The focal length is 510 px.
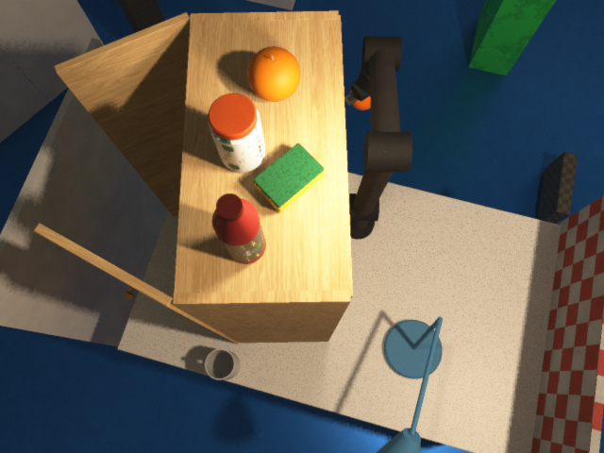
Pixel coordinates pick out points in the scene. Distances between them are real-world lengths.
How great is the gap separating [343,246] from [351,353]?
2.544 feet

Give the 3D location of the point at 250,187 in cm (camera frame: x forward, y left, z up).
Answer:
(76.0, 7.7, 5.9)

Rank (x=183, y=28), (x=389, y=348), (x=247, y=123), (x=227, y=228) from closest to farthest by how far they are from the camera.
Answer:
(x=227, y=228), (x=247, y=123), (x=183, y=28), (x=389, y=348)

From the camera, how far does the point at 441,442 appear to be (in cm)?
136.0

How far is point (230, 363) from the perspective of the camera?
4.659 ft

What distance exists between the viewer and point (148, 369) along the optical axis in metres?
2.141

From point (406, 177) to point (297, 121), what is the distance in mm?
1671

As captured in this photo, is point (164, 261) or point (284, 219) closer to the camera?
point (284, 219)

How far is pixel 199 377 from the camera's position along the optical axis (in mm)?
2129

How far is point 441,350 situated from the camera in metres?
1.413

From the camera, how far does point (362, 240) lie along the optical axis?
1526 millimetres

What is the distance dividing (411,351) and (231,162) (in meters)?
0.907

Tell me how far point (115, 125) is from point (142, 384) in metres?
1.434

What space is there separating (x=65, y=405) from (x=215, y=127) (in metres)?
1.899

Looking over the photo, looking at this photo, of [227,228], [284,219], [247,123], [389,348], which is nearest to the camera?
[227,228]

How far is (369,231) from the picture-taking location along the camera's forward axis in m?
1.499

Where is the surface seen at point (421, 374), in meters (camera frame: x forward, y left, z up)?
(1.394, -0.329, -0.407)

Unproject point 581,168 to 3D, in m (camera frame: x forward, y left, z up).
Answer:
(2.392, -1.324, 0.275)

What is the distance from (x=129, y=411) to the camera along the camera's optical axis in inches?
82.39

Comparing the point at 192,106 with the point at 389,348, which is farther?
the point at 389,348

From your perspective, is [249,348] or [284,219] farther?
[249,348]

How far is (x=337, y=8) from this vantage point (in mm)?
2669

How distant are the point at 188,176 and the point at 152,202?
1168mm
